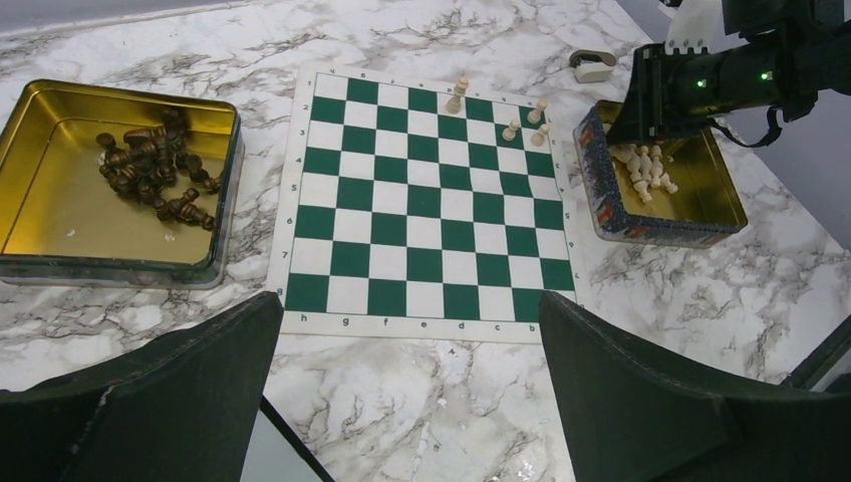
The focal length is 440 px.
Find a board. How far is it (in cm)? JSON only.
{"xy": [432, 201], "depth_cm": 47.7}
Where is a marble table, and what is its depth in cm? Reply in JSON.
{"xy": [421, 402], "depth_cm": 38.4}
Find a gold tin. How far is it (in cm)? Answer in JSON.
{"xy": [120, 271], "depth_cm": 33.8}
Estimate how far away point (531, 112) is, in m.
0.563
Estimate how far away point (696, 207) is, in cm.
56.0
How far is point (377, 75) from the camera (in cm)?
54.0
